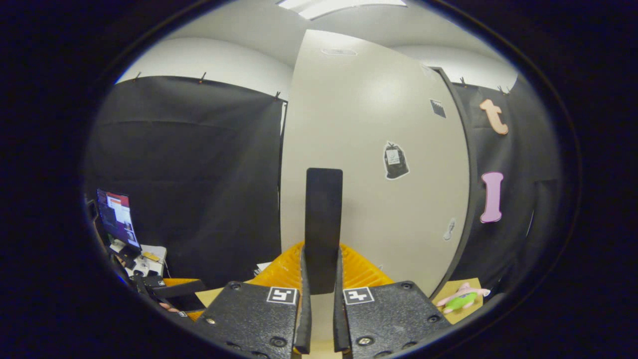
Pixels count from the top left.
Is the surface at (208, 155) at a shallower depth than the black handle seen at (324, 219)? Return a boolean.
false

Is the surface at (254, 231) at a shallower depth than the surface at (220, 172)? Return a boolean.
false

Is the surface at (245, 170) at a shallower depth than the surface at (203, 185)? Return a boolean.
false

Please tell me the depth of the surface at (221, 265) as seen from the camera. Answer in a sentence.
The surface at (221, 265) lies at roughly 610mm from the camera.

Please give distance of the surface at (220, 172) from the black handle seen at (324, 219). Answer in a sentence.
Measured point to point, the surface at (220, 172) and the black handle seen at (324, 219) are 685mm apart.

For this image, determine the depth of the surface at (259, 187). Answer in a sentence.
By my estimate, the surface at (259, 187) is 779mm from the camera.

Q: distance between the surface at (245, 170) and the surface at (221, 265)? Answer in a sentence.
A straight line from the surface at (245, 170) to the surface at (221, 265) would be 589mm long.

Determine the distance from the surface at (203, 185) to the surface at (259, 187). Answer in a sentence.
Going straight from the surface at (203, 185) to the surface at (259, 187) covers 296mm.

